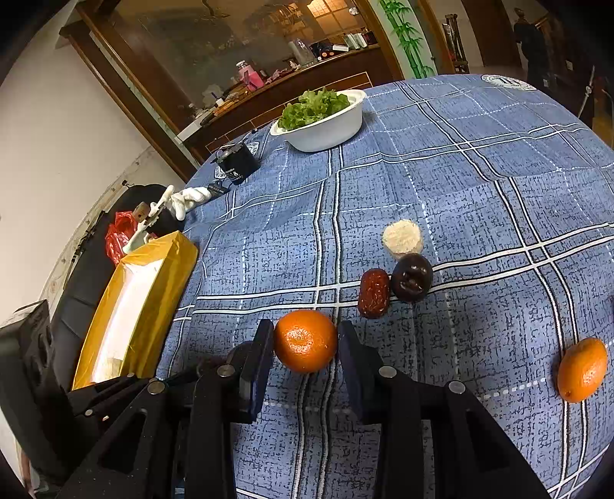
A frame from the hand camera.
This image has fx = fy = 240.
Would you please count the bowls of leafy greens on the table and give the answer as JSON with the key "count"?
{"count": 1}
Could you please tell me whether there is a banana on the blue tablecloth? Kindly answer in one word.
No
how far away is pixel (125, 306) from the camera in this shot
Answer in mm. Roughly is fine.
329 mm.
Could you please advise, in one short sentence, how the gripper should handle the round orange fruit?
Please grip it gently around its sides so that it isn't squashed and doesn't roll away.
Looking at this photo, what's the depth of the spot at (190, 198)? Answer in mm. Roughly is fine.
357 mm.
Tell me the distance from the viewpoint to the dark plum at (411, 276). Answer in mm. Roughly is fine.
121 mm.
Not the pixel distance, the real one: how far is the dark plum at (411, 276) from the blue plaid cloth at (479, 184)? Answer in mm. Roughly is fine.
118 mm.
